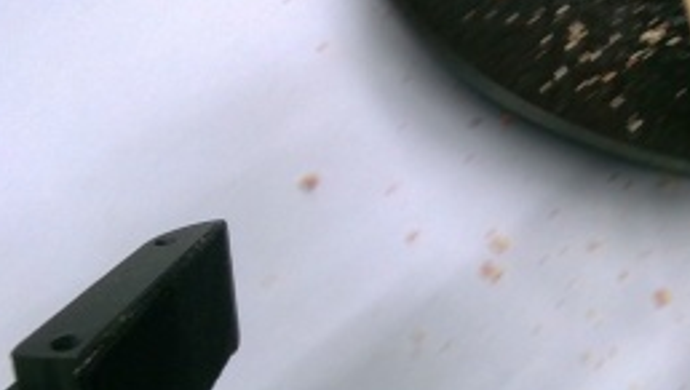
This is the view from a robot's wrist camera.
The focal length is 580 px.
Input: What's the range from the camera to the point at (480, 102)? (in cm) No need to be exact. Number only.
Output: 17
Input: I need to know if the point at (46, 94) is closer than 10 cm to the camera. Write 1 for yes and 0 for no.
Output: 0
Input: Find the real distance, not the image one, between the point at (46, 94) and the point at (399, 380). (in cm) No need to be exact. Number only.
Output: 13
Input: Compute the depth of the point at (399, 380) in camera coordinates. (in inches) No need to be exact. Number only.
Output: 5
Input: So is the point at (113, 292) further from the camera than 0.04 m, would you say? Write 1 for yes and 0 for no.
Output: 1
